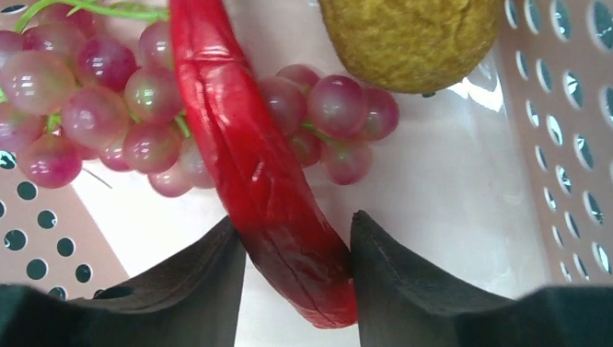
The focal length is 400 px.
The distance between the lens and the spot at 432,248 is 16.5 cm.
The camera is separated from the spot at 444,246 by 16.3 cm.
The brownish-yellow fruit located at 410,5 and the red chilli located at 254,153 sit about 5.0 cm from each other.
